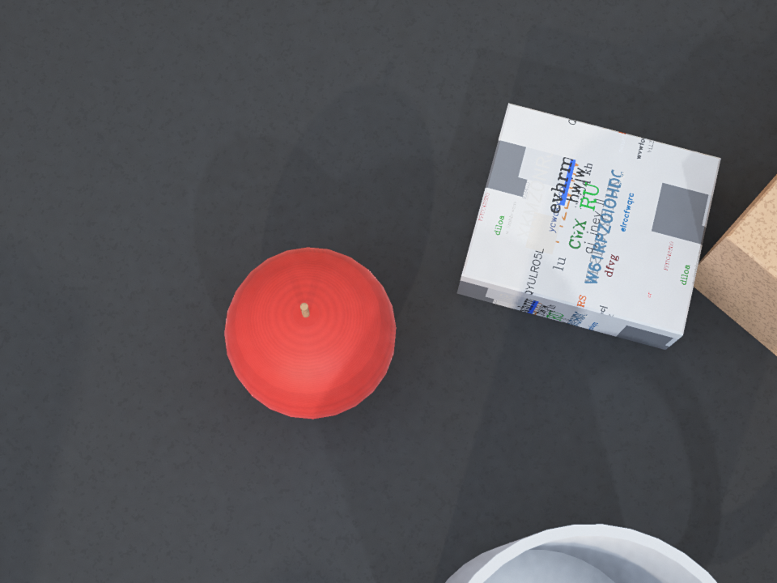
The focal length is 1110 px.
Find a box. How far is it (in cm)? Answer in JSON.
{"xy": [591, 227], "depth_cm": 41.1}
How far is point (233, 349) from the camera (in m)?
0.383
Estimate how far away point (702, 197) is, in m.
0.415
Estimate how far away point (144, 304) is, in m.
0.430
